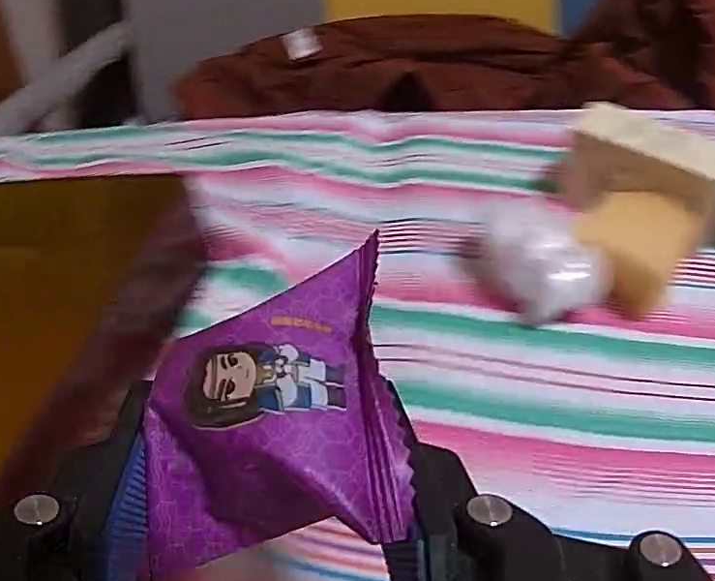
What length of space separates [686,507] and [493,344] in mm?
114

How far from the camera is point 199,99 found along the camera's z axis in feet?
2.744

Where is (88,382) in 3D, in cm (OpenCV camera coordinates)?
(-10.0, 3.6, 20.6)

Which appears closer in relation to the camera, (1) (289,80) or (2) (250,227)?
(2) (250,227)

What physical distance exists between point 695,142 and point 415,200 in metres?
0.175

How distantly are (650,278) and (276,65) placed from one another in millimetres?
745

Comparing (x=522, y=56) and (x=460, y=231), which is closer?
(x=460, y=231)

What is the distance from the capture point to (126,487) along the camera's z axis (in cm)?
8.2

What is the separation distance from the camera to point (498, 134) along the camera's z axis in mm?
420

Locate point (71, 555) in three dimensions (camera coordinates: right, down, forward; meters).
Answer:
(-0.037, 0.037, 0.068)

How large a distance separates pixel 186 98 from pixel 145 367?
698 millimetres

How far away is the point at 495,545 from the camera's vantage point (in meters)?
0.075

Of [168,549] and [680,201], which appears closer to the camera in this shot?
[168,549]

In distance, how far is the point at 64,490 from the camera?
0.256 feet

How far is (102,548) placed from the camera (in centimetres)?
7.0

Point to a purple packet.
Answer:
[274,424]

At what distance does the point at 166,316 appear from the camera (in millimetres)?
268

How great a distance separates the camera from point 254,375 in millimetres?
91
